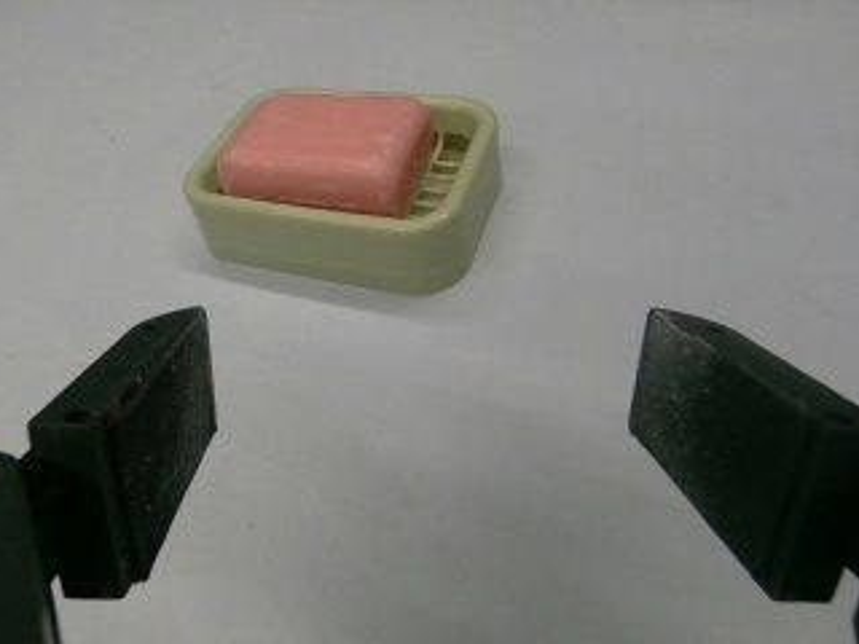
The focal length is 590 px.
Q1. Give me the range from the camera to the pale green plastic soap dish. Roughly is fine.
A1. Approximately 21 cm

